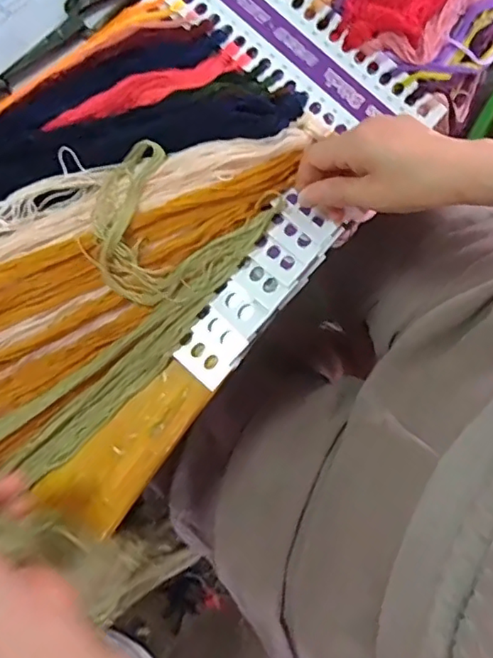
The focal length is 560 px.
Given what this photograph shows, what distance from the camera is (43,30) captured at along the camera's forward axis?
502mm

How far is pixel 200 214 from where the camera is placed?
0.41m

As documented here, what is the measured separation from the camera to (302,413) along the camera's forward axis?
572 mm

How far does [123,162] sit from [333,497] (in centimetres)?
30.7

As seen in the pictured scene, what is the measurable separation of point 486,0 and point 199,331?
14.38 inches

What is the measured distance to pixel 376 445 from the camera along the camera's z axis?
1.555 feet

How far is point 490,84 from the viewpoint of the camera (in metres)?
1.00

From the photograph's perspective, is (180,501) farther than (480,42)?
Yes

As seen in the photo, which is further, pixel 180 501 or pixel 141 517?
pixel 141 517

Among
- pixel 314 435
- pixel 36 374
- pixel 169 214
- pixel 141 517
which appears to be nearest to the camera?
pixel 169 214

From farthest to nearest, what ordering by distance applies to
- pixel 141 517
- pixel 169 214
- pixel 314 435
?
pixel 141 517 > pixel 314 435 > pixel 169 214

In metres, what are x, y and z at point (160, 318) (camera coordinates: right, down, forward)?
(-0.061, -0.012, 0.437)

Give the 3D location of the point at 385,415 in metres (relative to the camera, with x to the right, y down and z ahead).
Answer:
(0.116, 0.066, 0.481)

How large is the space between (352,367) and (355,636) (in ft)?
1.25

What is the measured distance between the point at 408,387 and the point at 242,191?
0.703 ft

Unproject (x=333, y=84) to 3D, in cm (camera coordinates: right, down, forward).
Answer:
(6.9, -19.6, 41.6)

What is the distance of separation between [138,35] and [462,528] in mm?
417

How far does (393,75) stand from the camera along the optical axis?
1.338 feet

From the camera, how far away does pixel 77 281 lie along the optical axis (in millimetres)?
428

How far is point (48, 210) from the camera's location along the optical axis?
0.43 meters

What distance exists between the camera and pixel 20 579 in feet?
1.15

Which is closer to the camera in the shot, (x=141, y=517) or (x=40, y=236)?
(x=40, y=236)

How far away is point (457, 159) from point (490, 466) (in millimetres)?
196
